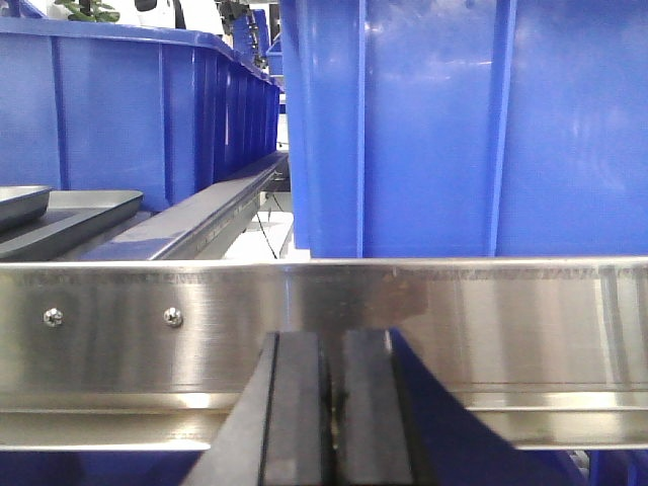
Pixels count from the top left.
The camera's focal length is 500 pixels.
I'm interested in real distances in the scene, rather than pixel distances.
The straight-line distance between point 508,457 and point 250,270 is 0.154 m.
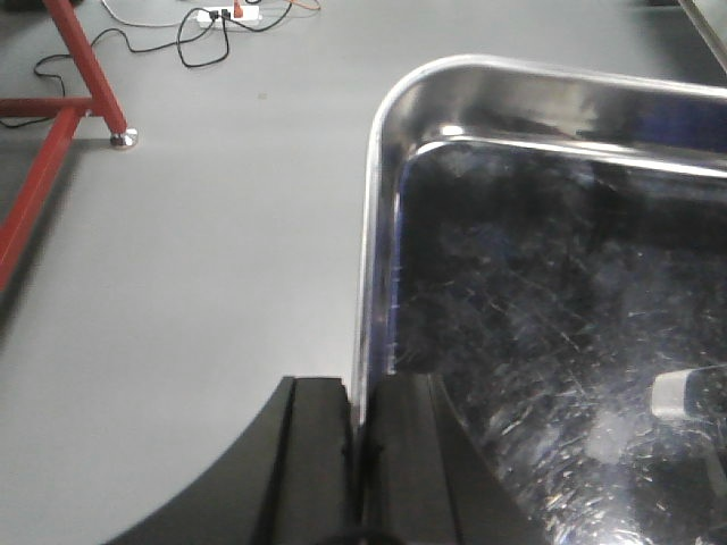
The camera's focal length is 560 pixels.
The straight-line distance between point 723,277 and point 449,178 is 0.097 m.
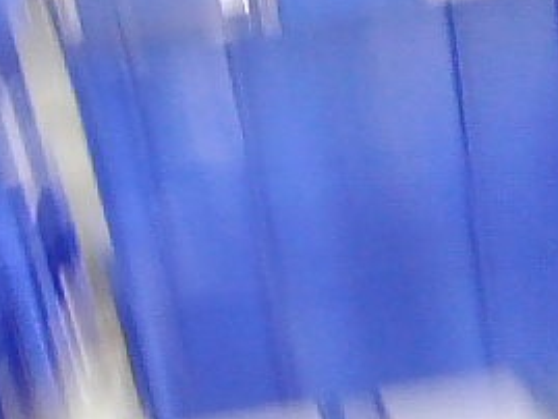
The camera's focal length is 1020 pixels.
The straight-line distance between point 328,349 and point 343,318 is 0.018 m.
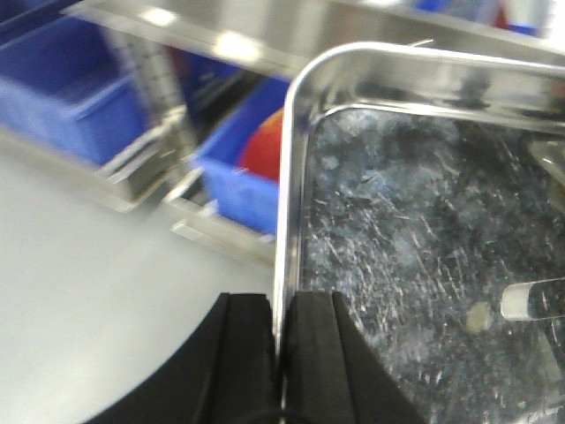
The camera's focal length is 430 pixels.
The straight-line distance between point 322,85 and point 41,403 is 1.192 m.
